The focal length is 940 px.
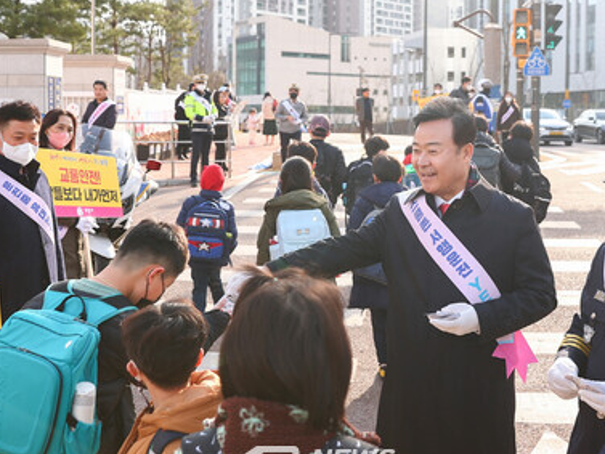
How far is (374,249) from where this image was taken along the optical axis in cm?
392

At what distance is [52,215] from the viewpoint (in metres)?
5.24

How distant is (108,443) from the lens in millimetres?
3233

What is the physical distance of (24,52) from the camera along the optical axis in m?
19.5

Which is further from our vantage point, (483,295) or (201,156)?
(201,156)

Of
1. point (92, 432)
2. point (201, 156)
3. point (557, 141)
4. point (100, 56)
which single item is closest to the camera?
point (92, 432)

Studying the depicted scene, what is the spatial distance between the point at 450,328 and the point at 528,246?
0.51 m

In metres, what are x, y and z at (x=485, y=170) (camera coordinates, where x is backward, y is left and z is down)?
(-9.23, -1.80, -0.55)

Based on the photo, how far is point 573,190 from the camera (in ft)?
63.4

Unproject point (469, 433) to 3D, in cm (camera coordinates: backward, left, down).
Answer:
(-362, -64, 80)

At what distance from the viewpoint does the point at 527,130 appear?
10.2m

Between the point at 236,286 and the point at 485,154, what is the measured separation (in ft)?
21.9

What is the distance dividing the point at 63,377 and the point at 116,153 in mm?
4795

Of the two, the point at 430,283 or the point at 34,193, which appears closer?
the point at 430,283

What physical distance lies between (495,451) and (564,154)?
92.7 feet

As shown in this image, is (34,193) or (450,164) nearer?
(450,164)

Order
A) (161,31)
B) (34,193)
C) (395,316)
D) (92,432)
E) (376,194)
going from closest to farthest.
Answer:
(92,432), (395,316), (34,193), (376,194), (161,31)

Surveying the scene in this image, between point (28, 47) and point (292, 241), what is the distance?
559 inches

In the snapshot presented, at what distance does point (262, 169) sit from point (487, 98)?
23.0ft

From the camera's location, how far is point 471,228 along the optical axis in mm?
3643

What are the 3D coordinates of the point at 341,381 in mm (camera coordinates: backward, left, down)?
(-1970, -81, 322)

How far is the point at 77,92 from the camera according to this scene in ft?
88.0

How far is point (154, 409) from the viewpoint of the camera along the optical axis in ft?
9.13
